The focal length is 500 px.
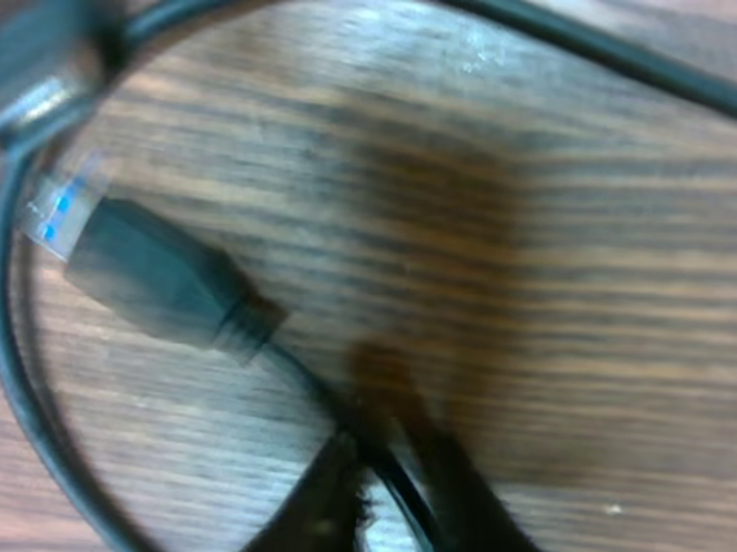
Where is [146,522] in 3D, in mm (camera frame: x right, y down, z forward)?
(-47, 52, 108)

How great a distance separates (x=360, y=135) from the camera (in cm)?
8.4

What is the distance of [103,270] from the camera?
0.095 meters

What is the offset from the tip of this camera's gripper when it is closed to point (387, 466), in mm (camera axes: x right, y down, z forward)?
(-3, 3, 3)

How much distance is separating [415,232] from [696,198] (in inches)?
1.89

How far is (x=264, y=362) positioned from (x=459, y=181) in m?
0.049

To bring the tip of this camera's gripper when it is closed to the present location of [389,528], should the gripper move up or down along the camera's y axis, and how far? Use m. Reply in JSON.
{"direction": "down", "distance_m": 0.017}

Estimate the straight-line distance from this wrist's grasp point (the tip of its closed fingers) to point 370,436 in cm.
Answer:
0.8

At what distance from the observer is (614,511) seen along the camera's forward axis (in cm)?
9.5

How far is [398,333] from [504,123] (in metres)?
0.041

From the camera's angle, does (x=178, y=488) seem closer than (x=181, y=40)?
No

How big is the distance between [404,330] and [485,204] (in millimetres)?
27

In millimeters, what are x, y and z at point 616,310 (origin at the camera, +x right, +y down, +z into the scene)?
(44, 6, 86)

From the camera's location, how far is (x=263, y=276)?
0.092m

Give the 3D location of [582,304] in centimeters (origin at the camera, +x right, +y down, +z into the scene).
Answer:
(3.8, 0.5, 8.6)

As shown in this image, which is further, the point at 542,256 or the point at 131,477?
the point at 131,477

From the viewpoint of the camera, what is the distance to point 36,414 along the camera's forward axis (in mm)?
105

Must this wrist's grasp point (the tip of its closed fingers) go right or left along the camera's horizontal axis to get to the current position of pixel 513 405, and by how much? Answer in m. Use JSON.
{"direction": "right", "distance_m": 0.021}

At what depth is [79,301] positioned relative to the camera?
0.098m

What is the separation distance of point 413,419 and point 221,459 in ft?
0.131

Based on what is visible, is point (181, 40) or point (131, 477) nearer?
point (181, 40)

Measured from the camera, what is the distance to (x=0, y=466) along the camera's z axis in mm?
109

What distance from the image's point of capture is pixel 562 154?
8.1 cm

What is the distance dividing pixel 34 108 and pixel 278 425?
0.072m

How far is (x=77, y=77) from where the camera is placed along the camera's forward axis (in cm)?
8.8
